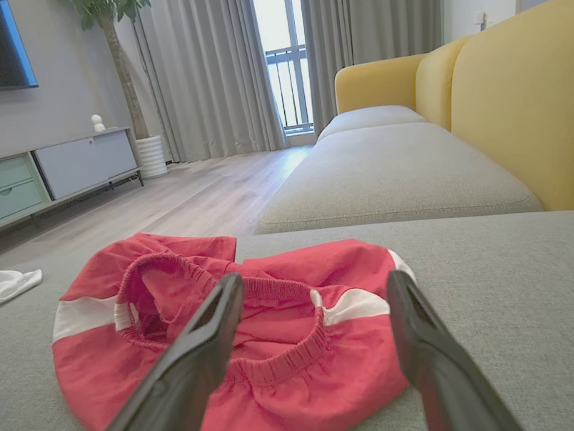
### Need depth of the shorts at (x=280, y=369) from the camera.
Looks like 0.208 m.

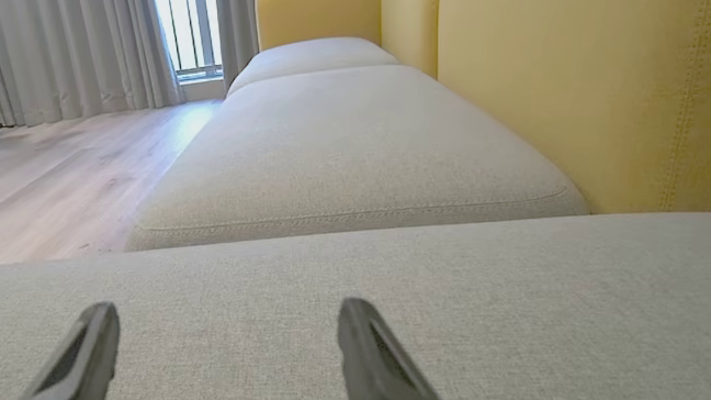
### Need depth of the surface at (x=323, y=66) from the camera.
Looks like 1.753 m.

